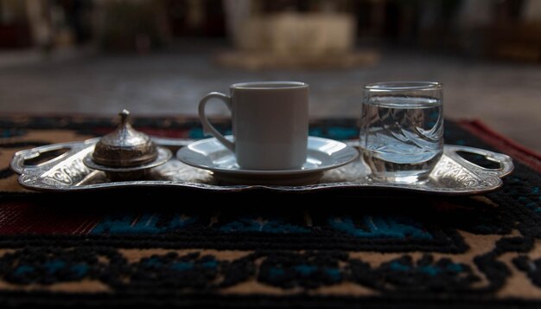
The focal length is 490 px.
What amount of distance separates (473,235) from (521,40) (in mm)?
4065

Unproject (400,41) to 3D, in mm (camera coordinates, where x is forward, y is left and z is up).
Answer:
(6984, -1869, 1627)

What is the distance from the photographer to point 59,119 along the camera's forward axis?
1.06 meters

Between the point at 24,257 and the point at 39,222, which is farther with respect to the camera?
the point at 39,222

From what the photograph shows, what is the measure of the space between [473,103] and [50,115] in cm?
152

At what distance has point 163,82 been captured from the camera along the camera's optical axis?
2693 millimetres

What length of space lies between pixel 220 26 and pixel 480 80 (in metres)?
5.72

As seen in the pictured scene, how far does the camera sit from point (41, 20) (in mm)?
5160

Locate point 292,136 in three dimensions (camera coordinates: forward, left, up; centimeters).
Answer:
(49, -2, 2)

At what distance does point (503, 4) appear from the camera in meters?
4.47

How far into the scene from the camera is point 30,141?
81 cm

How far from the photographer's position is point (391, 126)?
1.53ft

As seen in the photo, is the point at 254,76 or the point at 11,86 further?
the point at 254,76

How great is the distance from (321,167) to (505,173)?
0.58 feet

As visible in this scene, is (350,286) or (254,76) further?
(254,76)

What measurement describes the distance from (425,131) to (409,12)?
6.68m

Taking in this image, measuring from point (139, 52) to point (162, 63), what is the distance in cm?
138

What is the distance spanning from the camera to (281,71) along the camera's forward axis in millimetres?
3346

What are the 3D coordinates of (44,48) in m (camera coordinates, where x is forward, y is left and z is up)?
(4.42, 2.06, 0.96)

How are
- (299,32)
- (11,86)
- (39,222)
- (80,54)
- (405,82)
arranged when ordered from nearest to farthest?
(39,222), (405,82), (11,86), (299,32), (80,54)

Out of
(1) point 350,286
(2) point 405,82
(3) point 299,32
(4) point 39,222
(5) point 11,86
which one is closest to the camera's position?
(1) point 350,286

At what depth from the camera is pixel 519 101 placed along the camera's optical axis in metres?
1.90

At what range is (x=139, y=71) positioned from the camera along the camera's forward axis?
3.31m
